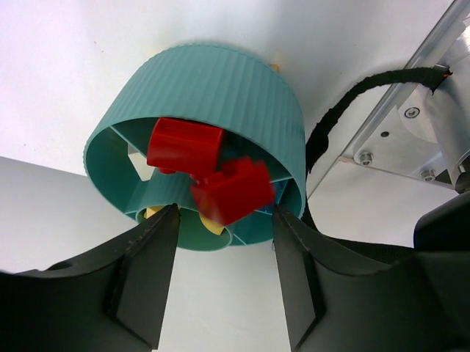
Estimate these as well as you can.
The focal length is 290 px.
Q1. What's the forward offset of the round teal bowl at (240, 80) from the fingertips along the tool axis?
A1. 2.8 in.

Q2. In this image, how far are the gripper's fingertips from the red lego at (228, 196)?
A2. 0.4 in.

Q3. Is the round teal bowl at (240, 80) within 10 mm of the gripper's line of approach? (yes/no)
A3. No.

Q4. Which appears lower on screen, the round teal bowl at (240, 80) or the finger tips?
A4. The finger tips.

